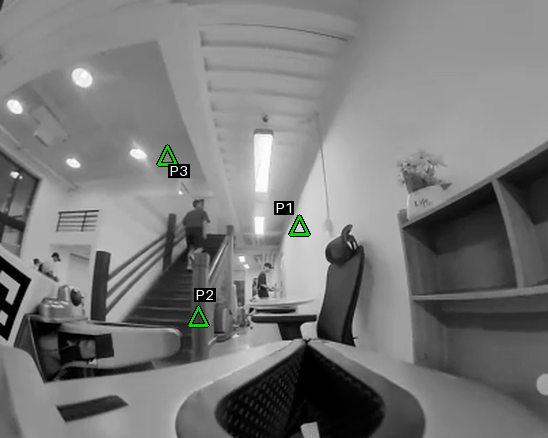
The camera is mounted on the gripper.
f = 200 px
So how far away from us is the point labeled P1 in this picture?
2.87 meters
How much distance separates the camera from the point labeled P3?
2.95 meters
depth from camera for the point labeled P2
2.07 meters
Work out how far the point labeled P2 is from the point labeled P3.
2.32 meters
